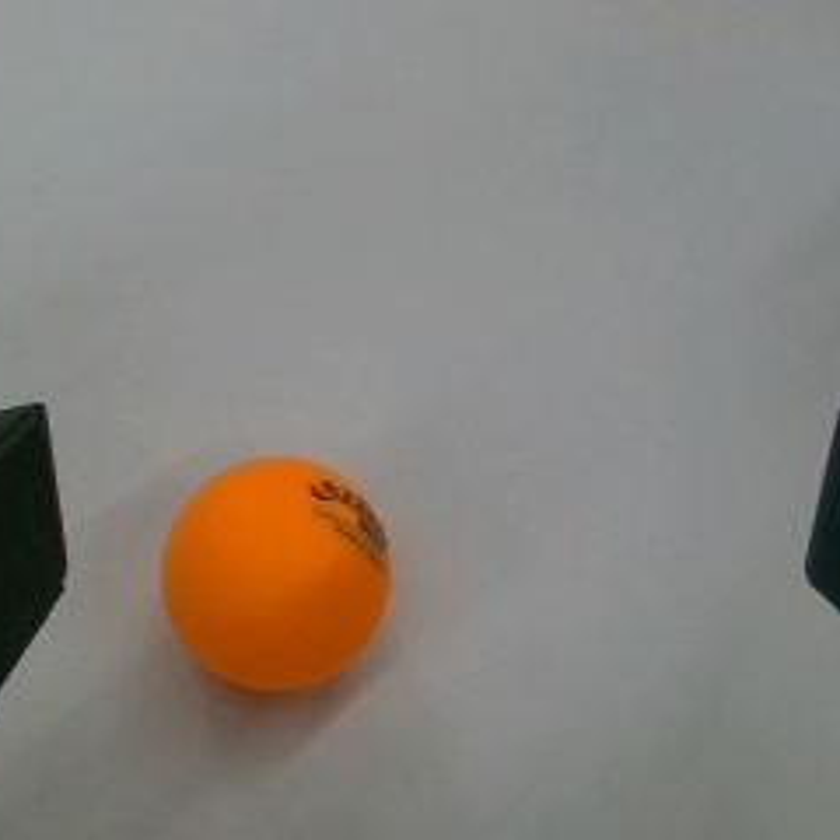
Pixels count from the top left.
Is the orange ball more than 7 centimeters in width? Format: JSON
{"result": false}
How far off is the orange ball from whoever took this picture in cm? Format: JSON
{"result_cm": 12.1}
